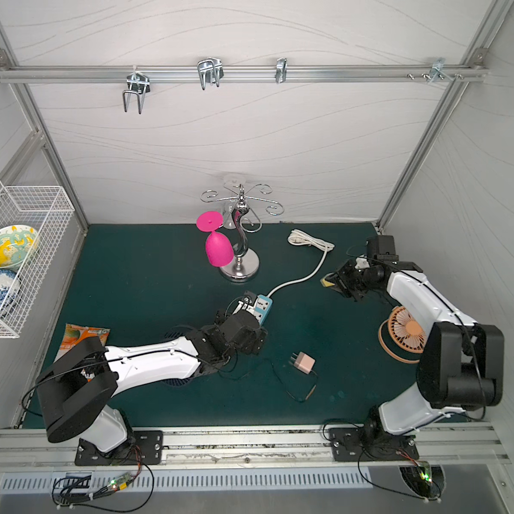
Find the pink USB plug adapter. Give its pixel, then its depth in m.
(302, 360), 0.865 m
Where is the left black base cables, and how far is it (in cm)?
(62, 498), 67.8 cm
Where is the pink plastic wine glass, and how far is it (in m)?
(219, 250), 0.933 m
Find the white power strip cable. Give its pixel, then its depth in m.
(296, 237), 1.159 m
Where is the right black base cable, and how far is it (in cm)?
(361, 473), 69.0 cm
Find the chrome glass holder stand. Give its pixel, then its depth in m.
(240, 217), 0.935 m
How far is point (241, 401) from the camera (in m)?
0.824
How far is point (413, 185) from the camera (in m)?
1.095
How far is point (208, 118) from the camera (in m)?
0.950
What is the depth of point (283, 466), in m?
0.728
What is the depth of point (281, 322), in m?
0.979
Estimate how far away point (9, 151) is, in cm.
83.9
